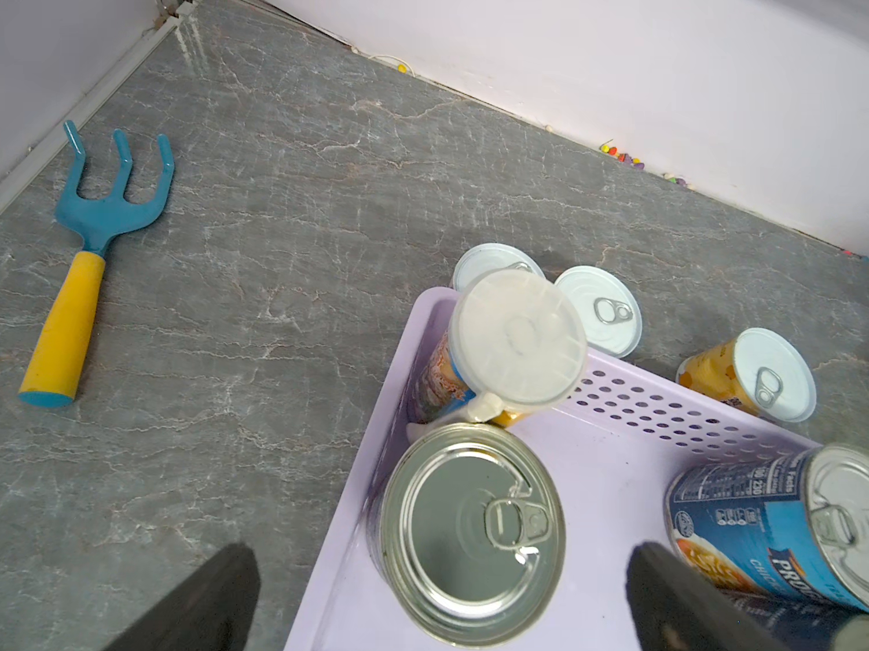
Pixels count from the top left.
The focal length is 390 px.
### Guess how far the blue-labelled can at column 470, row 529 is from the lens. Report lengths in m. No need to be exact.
0.16

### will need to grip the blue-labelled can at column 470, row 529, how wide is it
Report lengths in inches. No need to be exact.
3

